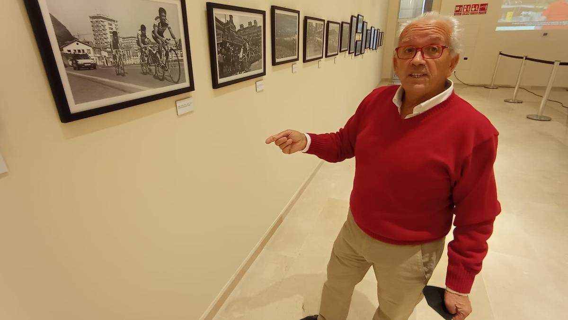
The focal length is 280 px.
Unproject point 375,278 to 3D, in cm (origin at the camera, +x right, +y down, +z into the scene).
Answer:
(68, 89, 209)

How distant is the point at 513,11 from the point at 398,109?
1054 cm

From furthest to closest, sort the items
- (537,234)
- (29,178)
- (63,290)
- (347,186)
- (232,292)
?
(347,186) → (537,234) → (232,292) → (63,290) → (29,178)

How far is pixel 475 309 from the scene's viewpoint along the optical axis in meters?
1.84

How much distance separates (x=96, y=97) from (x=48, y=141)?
0.18 meters

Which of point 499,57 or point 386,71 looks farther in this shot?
point 386,71

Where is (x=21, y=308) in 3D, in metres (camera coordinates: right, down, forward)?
(-0.78, 0.44, 0.83)

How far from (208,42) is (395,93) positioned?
0.92 m

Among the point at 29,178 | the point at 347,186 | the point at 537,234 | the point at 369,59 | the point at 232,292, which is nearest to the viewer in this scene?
the point at 29,178

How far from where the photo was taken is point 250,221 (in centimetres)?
210

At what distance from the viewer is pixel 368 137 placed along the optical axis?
3.81 ft

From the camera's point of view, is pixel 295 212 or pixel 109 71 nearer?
pixel 109 71

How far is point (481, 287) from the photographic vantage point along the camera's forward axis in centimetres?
200

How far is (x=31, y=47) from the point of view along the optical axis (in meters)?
0.73

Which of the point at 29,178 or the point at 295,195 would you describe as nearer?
the point at 29,178

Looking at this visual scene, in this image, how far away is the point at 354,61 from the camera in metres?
5.02

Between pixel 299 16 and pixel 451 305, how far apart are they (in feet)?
7.42

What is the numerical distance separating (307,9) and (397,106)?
6.06 ft

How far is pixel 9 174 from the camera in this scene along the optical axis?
745mm

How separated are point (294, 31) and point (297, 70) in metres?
0.34

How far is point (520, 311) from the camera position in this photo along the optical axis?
1833 mm

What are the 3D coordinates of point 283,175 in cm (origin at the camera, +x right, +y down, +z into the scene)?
(-1, 15, 261)

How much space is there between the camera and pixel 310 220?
2.75 m
